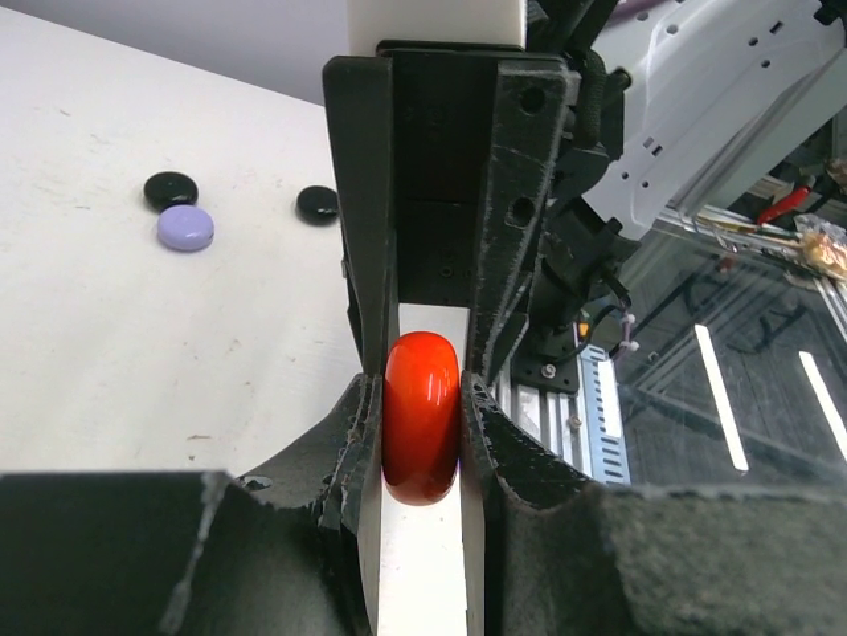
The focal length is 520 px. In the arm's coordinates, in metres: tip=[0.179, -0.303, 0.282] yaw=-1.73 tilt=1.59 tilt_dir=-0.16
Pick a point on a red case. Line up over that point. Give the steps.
Red case: at (421, 418)
Going straight down, the gripper lands at: (424, 386)
Gap right in the image ≈ -0.003 m
Gap up in the image ≈ -0.019 m
Image right, in the arm's axes = (cos(yaw), sin(yaw)) = (cos(-1.73), sin(-1.73)) = (-0.159, -0.987)
Image up, in the arm's axes = (-sin(yaw), cos(yaw)) = (0.987, -0.159)
Move = gap right × image right + gap up × image up = -0.003 × (-0.159, -0.987) + (-0.019) × (0.987, -0.159) = (-0.018, 0.006) m
Goal = tip + move = (0.179, -0.303) + (-0.018, 0.006) = (0.161, -0.297) m
Length of the move = √((-0.018)² + 0.006²) = 0.019 m
Lined up to begin with (within 0.02 m)? 0.019 < 0.02, so yes
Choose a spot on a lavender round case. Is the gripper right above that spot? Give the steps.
Lavender round case: at (185, 228)
Going straight down, the gripper lands at: (424, 386)
Gap right in the image ≈ -0.172 m
Gap up in the image ≈ 0.290 m
Image right, in the arm's axes = (cos(yaw), sin(yaw)) = (cos(-1.73), sin(-1.73)) = (-0.159, -0.987)
Image up, in the arm's axes = (-sin(yaw), cos(yaw)) = (0.987, -0.159)
Move = gap right × image right + gap up × image up = -0.172 × (-0.159, -0.987) + 0.290 × (0.987, -0.159) = (0.314, 0.124) m
Goal = tip + move = (0.179, -0.303) + (0.314, 0.124) = (0.493, -0.179) m
Length of the move = √(0.314² + 0.124²) = 0.338 m
Lined up (within 0.02 m)? 0.338 ≥ 0.02, so no
